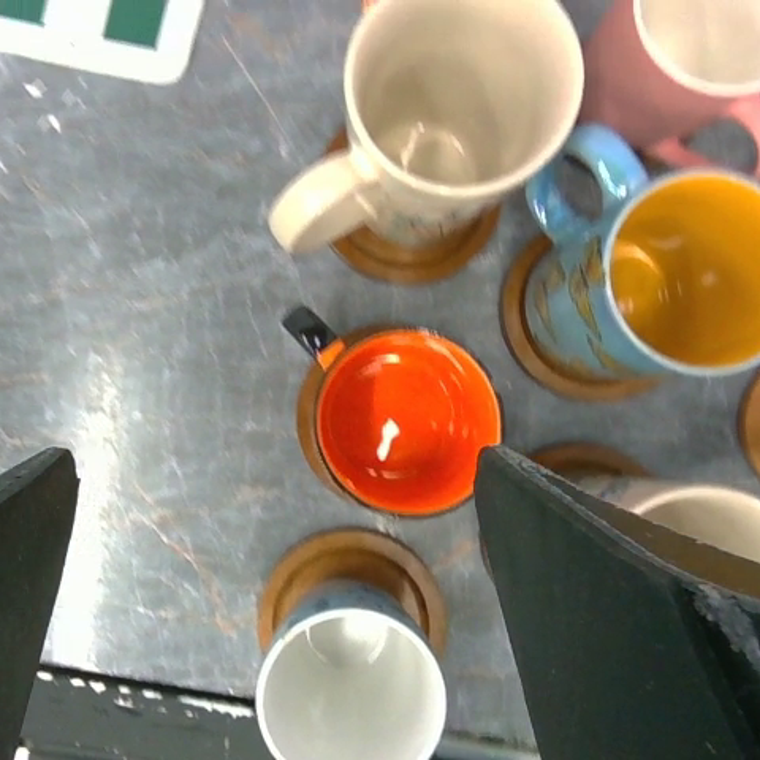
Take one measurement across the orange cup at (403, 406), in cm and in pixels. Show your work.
Physical span ~ 8.7 cm
Edges: (382, 331), (433, 513)
Apparent span = sqrt((433 - 382)**2 + (513 - 331)**2) = 189 px
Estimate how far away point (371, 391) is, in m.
0.384
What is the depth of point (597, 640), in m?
0.093
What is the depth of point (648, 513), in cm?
26.5
